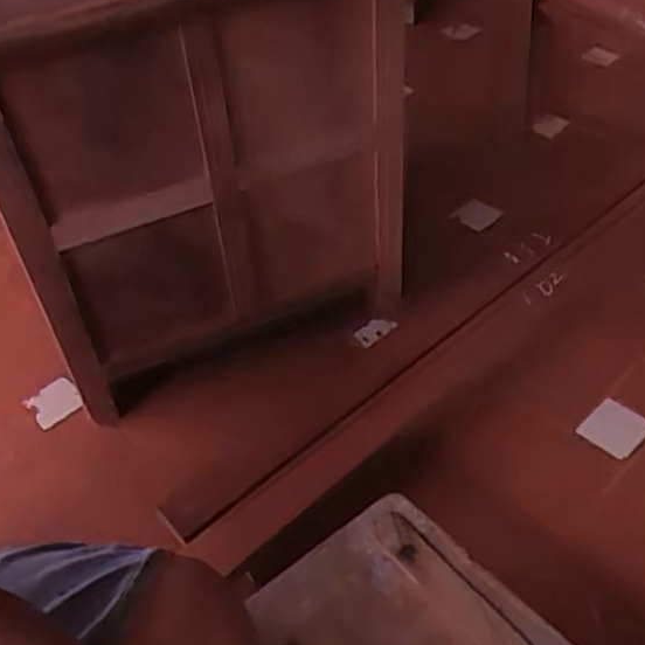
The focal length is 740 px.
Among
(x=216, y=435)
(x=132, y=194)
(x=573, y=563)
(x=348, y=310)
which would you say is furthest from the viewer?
(x=348, y=310)

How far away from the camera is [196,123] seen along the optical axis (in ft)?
2.26

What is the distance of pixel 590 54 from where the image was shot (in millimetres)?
1514

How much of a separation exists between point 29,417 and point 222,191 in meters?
0.40

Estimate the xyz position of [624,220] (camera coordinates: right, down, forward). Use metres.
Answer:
(0.440, -0.149, 1.098)

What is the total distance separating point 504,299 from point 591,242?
18.7cm

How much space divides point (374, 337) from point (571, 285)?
256mm

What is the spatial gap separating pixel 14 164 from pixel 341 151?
0.34 meters

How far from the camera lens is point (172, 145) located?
0.70 m

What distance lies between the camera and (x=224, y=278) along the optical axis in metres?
0.82

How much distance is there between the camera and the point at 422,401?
88.4 cm

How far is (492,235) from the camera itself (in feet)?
3.63

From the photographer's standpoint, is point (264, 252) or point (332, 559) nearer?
point (332, 559)

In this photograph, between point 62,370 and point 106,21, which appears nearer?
point 106,21

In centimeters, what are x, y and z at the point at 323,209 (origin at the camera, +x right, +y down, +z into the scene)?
(0.0, -13.2, 86.4)

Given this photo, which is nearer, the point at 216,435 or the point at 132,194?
the point at 132,194

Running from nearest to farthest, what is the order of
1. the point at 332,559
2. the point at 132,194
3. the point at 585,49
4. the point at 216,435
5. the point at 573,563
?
the point at 332,559
the point at 132,194
the point at 573,563
the point at 216,435
the point at 585,49

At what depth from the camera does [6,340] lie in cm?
99.0

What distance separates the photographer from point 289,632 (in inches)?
23.16

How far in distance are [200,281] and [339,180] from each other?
0.20m

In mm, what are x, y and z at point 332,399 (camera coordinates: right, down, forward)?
(12, 95, 917)

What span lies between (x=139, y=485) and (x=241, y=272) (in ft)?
0.88

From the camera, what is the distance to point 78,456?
860 mm
